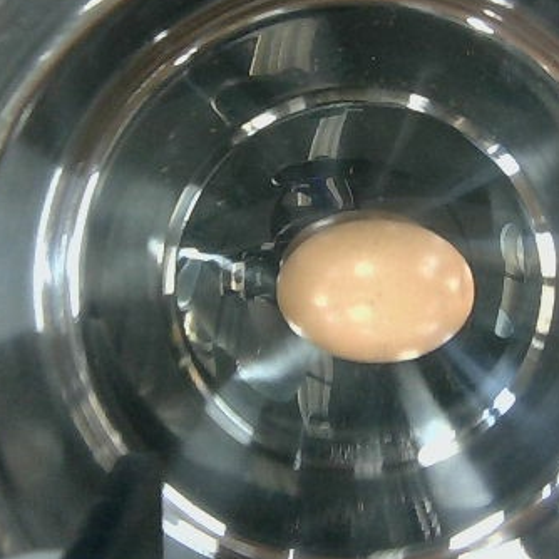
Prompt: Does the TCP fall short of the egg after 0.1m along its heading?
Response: no

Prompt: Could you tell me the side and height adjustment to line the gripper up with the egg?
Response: Go 0.000m to the left and 0.023m up.

